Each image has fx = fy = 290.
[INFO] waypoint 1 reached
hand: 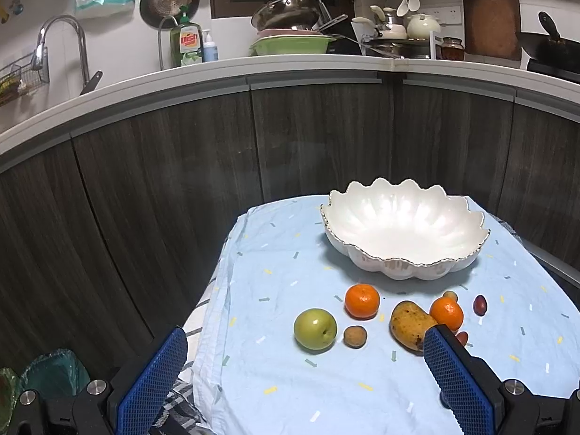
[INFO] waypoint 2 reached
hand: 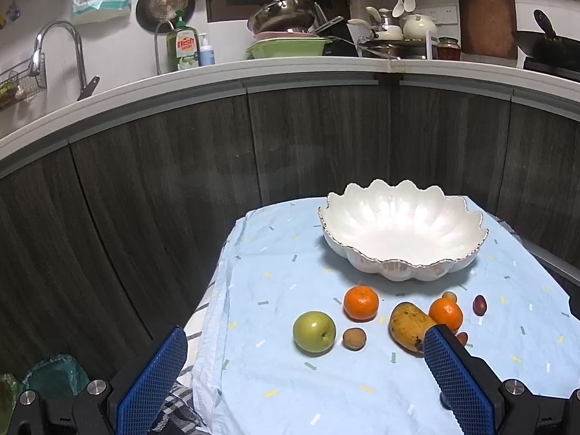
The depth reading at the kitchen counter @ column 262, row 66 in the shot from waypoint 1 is 528 mm.
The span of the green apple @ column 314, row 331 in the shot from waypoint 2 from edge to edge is 48 mm.
